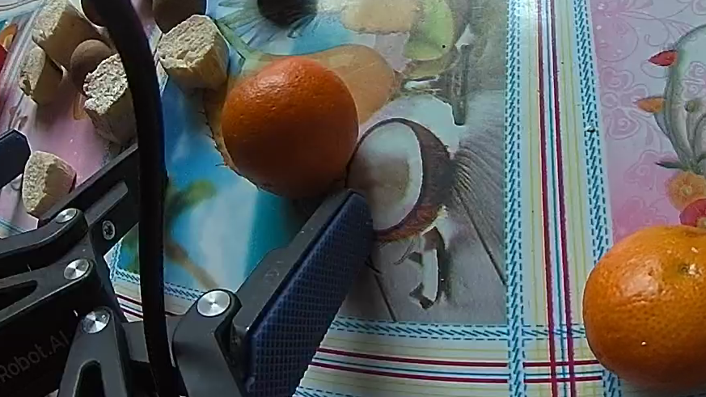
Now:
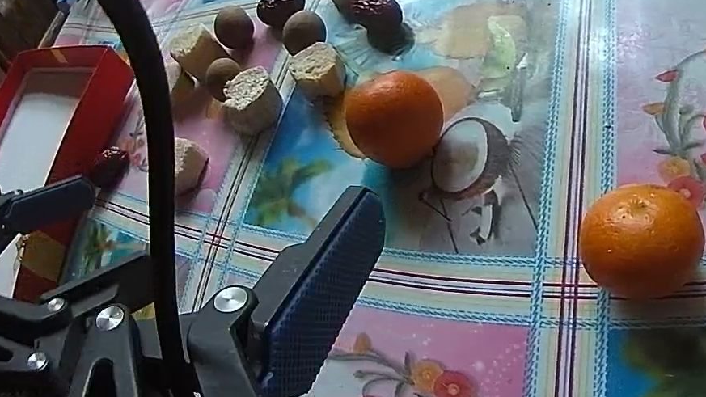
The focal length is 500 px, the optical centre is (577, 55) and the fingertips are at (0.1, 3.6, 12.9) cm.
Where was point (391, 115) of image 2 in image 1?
[281, 125]
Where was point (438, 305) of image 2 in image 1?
[380, 395]
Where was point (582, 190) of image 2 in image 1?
[564, 225]
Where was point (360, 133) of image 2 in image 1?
[241, 153]
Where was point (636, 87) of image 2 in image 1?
[624, 74]
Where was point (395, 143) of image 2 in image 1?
[290, 163]
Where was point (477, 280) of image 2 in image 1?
[430, 360]
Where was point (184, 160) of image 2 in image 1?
[46, 182]
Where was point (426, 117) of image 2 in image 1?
[332, 123]
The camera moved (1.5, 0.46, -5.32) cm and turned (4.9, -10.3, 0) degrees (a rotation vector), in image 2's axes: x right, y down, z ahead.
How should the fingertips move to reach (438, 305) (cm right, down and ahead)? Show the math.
Match in image 1: (380, 395)
Lens distortion: too large to triangulate
Depth ≈ 13.9 cm
Right of the camera ≈ -4.4 cm
Down from the camera ≈ 7.9 cm
From the fingertips = (right, down, depth) − fingertips = (-4.4, 7.9, 13.9) − (0.1, 3.6, 12.9) = (-4.5, 4.3, 1.0) cm
If I closed now, would that point be between the fingertips? no
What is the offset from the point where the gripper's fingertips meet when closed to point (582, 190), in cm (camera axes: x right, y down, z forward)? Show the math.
Match in image 1: (564, 225)
Lens distortion: small
Corrected for the turn = (564, 225) rotated by (-4.9, 10.3, 0) degrees = (656, 277)
Shift in y = 277 − 190 = 87 px
Pixels from centre = 277 − 55 = 222 px
Depth = (focal length × move down − pixels from centre × move ahead) / shift = (500 × 0.46 − 222 × (-5.32)) / 87 = (230 − (-1181.04)) / 87 = 1411.04 / 87 = 16.2 cm
Right of the camera = (x − centre x) × depth / focal length = (582 − 577) × 16.2 / 500 = 0.2 cm
Down from the camera = (y − centre y) × depth / focal length = (190 − 55) × 16.2 / 500 = 4.4 cm
From the fingertips = (right, down, depth) − fingertips = (0.2, 4.4, 16.2) − (0.1, 3.6, 12.9) = (0.1, 0.8, 3.3) cm
If I closed now, would that point be between the fingertips? no
